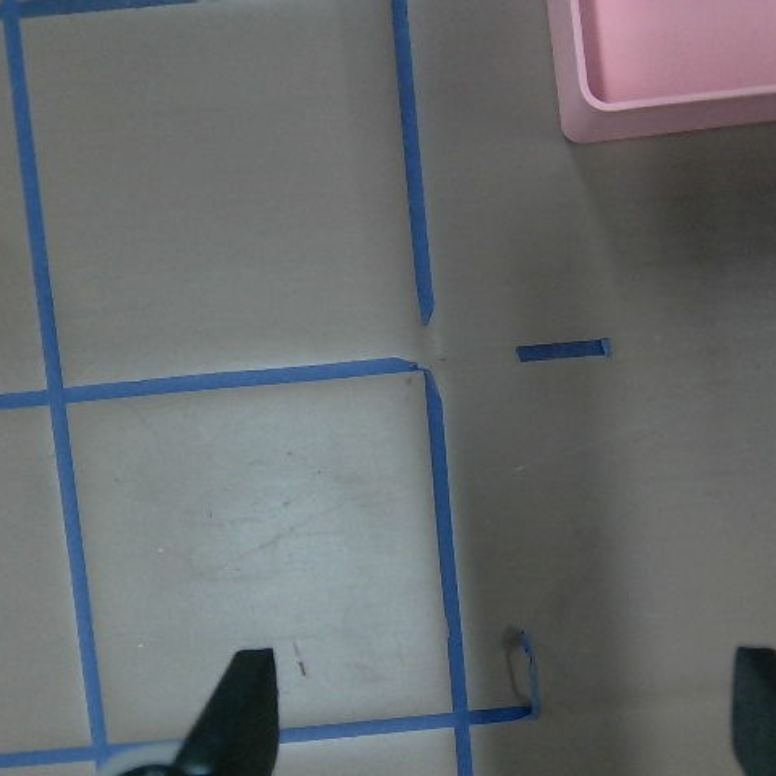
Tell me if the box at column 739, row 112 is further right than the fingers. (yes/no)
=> yes
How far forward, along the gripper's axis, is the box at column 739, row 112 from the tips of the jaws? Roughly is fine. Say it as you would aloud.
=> two hundred seventy-eight millimetres
